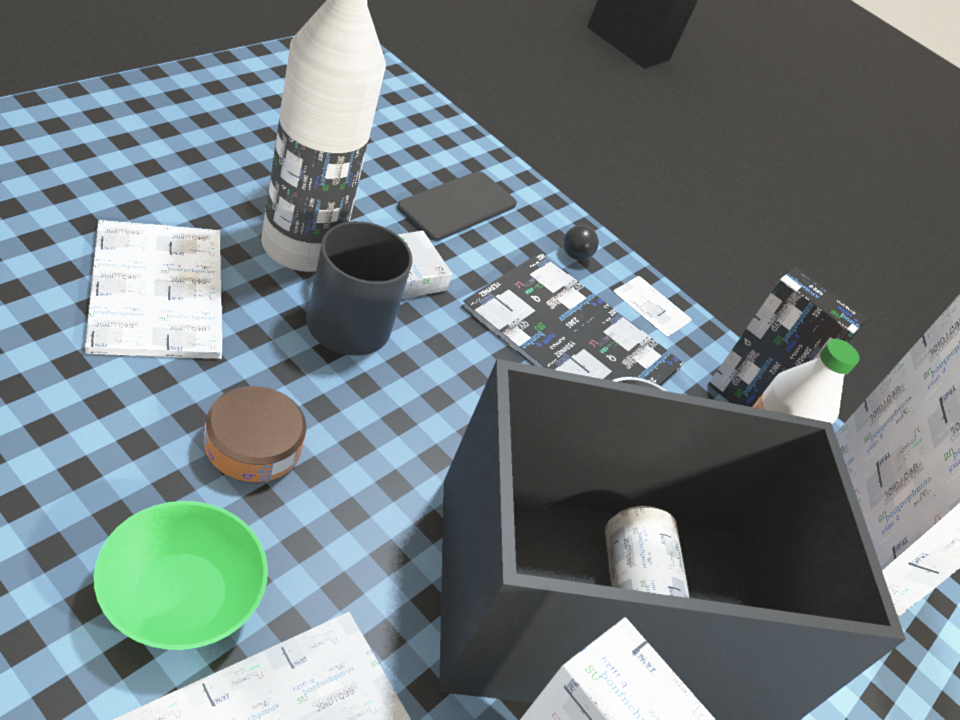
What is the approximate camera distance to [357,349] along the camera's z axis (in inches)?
36.56

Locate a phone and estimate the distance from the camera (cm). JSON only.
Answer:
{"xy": [456, 205], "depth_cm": 113.3}

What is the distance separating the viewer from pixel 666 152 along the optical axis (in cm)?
327.1

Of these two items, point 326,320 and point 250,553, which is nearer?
point 250,553

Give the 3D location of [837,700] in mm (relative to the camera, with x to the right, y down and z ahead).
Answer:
(313, 298, 821)

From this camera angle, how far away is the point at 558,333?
102.8 cm

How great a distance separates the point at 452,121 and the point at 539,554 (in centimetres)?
66.8

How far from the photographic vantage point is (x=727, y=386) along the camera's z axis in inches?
40.79

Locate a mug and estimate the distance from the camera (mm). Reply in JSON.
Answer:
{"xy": [354, 302], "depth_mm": 881}

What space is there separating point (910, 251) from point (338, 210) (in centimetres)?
286.8

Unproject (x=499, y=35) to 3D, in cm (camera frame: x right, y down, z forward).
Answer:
(7.3, -121.4, 350.6)

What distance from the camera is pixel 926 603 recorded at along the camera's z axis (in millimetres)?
926

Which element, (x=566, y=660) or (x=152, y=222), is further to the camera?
(x=152, y=222)

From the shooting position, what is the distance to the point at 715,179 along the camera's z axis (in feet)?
10.632

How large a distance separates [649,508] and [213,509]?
368 millimetres

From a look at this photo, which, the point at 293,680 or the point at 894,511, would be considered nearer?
the point at 293,680

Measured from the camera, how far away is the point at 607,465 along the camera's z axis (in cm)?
83.2

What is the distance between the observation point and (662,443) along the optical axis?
2.655 ft

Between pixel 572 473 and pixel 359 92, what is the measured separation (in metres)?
0.394
